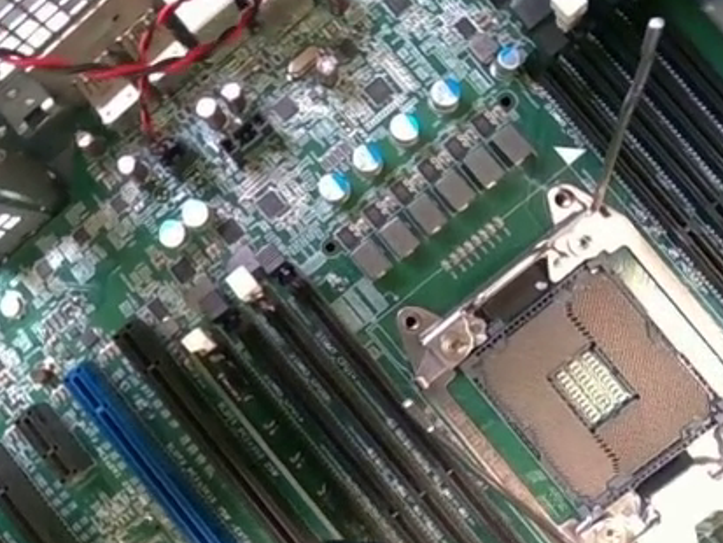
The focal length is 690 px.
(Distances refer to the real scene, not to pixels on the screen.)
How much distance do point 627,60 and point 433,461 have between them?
12.7cm

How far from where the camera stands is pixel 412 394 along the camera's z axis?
0.680 ft

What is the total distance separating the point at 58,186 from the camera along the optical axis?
0.688ft

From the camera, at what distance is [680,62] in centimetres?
20.3

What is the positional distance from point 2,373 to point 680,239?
0.21m

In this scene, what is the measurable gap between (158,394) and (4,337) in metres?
0.06

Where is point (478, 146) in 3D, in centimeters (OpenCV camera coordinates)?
(3.4, -3.7, 20.8)

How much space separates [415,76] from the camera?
209 mm

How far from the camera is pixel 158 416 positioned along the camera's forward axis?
20.8 centimetres

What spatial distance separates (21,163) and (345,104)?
0.321ft

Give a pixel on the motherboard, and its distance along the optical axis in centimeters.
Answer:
(440, 135), 20.9 centimeters

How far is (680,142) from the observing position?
0.21 meters

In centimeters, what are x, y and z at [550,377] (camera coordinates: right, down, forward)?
(5.5, 3.1, 20.6)

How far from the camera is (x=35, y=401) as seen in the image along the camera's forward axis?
208 mm

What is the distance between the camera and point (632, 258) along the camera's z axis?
20.7 cm
